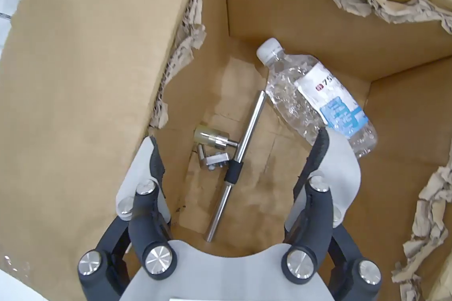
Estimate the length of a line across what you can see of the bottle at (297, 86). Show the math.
True size: about 18.3 cm
Endpoints: (258, 47), (365, 154)
Size in the image = sqrt((365 - 258)^2 + (154 - 47)^2) = 151 px
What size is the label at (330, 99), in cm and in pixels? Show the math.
True size: about 8.9 cm
Endpoints: (308, 72), (356, 131)
Size in the image = sqrt((356 - 308)^2 + (131 - 72)^2) = 76 px
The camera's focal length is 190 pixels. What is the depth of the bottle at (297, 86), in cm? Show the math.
Distance from the camera = focal length * true size / size in the image = 190 * 18.3 / 151 = 23.0 cm
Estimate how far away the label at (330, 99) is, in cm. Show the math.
Distance from the camera = focal length * true size / size in the image = 190 * 8.9 / 76 = 22.2 cm
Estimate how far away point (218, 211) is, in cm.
27.1
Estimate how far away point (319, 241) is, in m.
0.065
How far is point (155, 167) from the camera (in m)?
0.104
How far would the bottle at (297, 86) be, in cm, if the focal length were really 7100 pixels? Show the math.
Distance from the camera = focal length * true size / size in the image = 7100 * 18.3 / 151 = 860.5 cm
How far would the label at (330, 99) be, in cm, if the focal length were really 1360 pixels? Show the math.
Distance from the camera = focal length * true size / size in the image = 1360 * 8.9 / 76 = 159.3 cm
